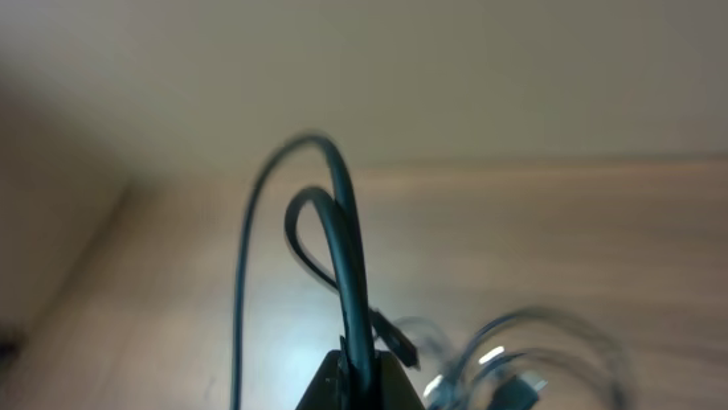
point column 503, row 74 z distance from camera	47.1 centimetres.
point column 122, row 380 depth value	63.8 centimetres.
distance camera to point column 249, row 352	57.5 centimetres.
